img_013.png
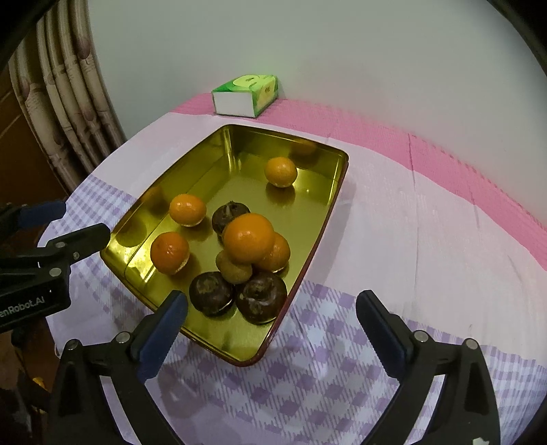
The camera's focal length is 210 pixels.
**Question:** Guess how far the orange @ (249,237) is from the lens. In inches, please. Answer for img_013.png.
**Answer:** 5.6 in

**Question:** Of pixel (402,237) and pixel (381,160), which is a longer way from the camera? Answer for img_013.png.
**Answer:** pixel (381,160)

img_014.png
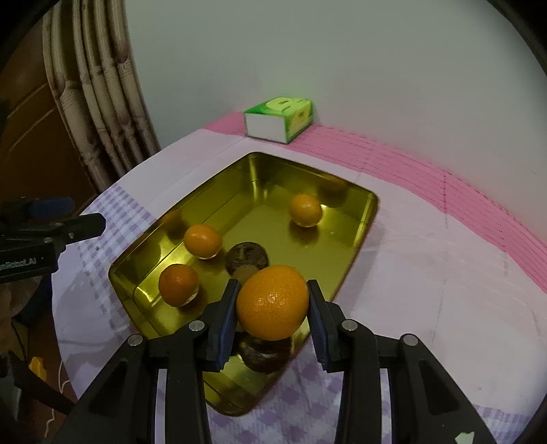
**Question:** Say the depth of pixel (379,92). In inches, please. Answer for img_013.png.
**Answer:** 12.6 in

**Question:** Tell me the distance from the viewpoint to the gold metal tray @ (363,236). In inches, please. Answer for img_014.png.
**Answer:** 7.0 in

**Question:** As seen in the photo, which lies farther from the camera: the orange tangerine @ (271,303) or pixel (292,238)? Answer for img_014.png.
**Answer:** pixel (292,238)

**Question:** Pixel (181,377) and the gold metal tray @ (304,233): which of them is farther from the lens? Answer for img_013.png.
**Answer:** the gold metal tray @ (304,233)

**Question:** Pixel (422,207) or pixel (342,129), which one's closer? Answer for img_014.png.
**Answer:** pixel (422,207)

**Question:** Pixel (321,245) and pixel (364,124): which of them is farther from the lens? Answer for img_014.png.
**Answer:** pixel (364,124)

